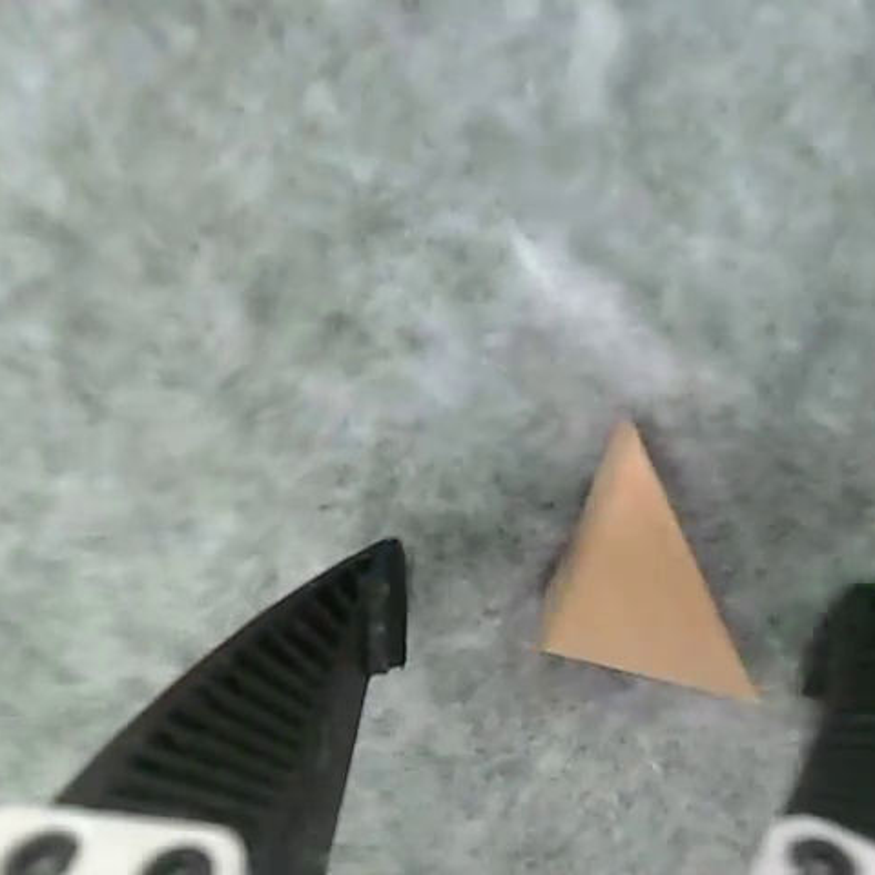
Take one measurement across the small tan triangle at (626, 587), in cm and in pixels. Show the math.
Actual size: about 2.4 cm
Edge pixels: (541, 627), (694, 557)
Size in pixels = sqrt((694 - 541)^2 + (627 - 557)^2) = 168 px
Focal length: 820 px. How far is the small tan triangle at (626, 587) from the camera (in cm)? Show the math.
Depth = focal length * actual size / size in pixels = 820 * 2.4 / 168 = 11.7 cm
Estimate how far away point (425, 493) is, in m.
0.12
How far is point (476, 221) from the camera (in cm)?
10.2
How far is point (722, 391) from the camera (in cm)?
11.2
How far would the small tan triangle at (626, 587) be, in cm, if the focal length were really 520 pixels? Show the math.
Depth = focal length * actual size / size in pixels = 520 * 2.4 / 168 = 7.4 cm
